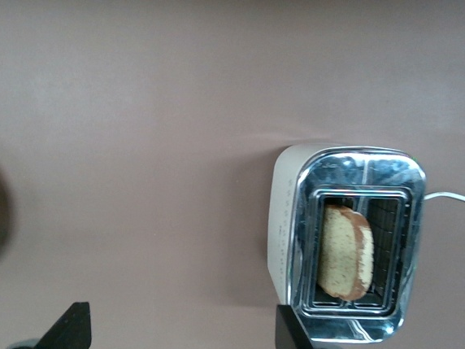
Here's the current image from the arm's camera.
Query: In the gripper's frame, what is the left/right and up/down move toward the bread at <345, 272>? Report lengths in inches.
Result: right by 6.6, down by 1.8
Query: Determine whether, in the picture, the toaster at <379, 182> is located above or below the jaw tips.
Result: above
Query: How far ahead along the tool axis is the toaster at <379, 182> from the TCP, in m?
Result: 0.198
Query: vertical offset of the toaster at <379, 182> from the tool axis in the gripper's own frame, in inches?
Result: up by 2.1
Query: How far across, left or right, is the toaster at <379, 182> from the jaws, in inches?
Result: right by 8.2
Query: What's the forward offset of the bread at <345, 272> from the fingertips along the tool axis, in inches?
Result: 7.2
